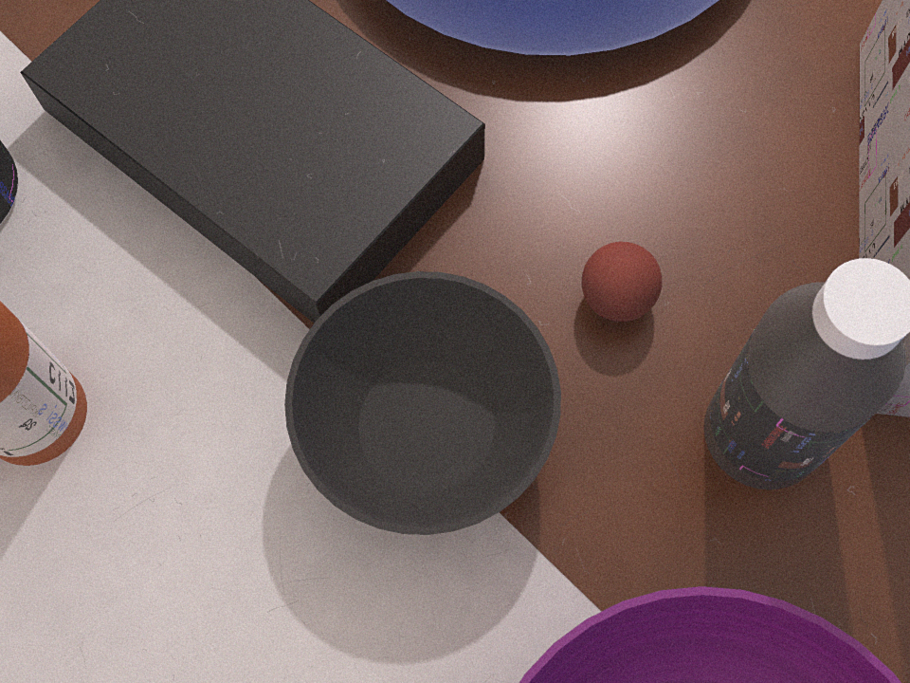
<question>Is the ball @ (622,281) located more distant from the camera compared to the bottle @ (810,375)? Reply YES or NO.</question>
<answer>YES</answer>
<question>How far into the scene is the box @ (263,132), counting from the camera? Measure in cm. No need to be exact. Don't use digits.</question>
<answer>fifty-two centimetres</answer>
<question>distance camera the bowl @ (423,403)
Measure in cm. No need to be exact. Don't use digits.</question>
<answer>fifty-one centimetres</answer>
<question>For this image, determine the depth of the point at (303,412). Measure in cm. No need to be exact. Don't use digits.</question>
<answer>forty-eight centimetres</answer>
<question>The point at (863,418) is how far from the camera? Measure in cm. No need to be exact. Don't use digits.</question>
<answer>forty-one centimetres</answer>
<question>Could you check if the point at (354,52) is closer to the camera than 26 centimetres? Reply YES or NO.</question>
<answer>NO</answer>
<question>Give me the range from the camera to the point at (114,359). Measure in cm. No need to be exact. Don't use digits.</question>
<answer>fifty-two centimetres</answer>
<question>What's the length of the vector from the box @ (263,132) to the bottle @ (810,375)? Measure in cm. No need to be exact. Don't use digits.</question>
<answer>twenty-seven centimetres</answer>
